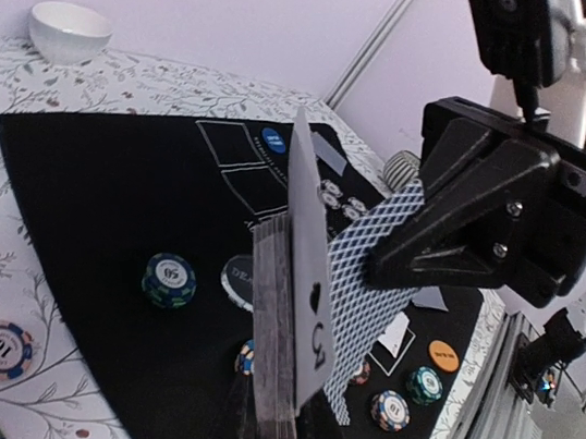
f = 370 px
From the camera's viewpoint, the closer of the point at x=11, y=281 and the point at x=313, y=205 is the point at x=313, y=205.
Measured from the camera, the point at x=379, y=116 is 36.5 inches away.
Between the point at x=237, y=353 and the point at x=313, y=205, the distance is 9.0 inches.
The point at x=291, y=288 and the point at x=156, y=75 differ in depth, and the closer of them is the point at x=291, y=288.
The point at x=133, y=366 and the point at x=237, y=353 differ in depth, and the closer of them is the point at x=133, y=366.
